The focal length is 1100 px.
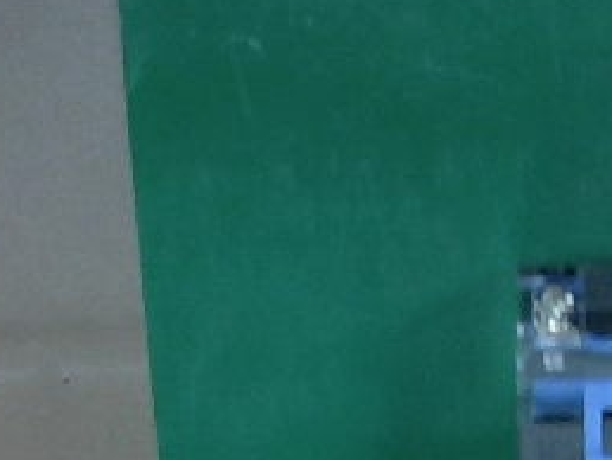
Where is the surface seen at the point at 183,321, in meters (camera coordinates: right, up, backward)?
(-0.022, -0.017, -0.204)

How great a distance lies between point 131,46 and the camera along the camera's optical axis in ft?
0.674

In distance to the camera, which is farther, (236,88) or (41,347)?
(41,347)

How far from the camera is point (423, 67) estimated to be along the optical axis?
0.647ft

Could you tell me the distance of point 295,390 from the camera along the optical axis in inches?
7.93

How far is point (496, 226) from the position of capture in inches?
7.68

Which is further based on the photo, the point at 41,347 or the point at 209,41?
the point at 41,347

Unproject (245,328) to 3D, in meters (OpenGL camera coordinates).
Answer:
(-0.011, -0.018, -0.203)

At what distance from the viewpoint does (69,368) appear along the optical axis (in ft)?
0.939

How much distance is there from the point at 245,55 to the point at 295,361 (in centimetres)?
5.6

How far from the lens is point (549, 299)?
181 mm

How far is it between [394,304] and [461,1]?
5.5cm

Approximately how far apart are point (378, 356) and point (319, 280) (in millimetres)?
18

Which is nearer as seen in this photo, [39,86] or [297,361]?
[297,361]

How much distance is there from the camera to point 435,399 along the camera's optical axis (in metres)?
0.197

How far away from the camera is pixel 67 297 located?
28.6 centimetres

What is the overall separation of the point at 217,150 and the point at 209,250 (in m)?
0.018

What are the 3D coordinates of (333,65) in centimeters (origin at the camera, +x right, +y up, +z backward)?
(0.5, 2.9, -20.0)

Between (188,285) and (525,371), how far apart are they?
6.5 centimetres

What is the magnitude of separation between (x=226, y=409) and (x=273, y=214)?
0.121 ft

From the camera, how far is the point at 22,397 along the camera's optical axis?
0.289m
